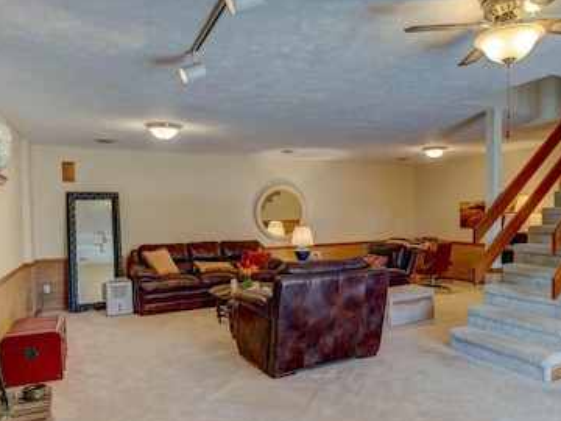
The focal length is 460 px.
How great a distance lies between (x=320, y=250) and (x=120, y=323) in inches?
158

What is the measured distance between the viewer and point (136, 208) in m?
7.36

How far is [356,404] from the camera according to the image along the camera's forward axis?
10.2ft

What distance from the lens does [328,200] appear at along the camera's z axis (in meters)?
8.90

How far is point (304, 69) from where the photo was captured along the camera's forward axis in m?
3.30

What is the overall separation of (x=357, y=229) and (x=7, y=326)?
6314 millimetres

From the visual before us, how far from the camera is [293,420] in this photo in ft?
9.62

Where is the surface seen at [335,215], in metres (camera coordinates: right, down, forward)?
(1.11, 0.11, 9.00)

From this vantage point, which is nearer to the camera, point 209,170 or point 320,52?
point 320,52

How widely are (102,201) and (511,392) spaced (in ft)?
19.4

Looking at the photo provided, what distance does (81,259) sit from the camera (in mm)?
6832

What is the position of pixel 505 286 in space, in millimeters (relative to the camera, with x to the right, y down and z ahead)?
(2197, 736, 4331)

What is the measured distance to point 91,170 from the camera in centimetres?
712

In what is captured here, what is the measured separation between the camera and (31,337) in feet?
12.4

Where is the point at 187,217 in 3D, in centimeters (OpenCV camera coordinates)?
(-148, 12, 772)

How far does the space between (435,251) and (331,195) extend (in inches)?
91.8

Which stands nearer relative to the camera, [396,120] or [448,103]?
[448,103]

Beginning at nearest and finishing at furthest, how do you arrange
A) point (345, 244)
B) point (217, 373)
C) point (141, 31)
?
point (141, 31) < point (217, 373) < point (345, 244)

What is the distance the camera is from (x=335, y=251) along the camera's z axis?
8.96 m

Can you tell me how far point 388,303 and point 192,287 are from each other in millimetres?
2758

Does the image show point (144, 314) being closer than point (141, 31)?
No

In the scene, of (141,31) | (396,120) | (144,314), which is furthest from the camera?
(144,314)

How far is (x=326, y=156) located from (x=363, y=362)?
482 cm
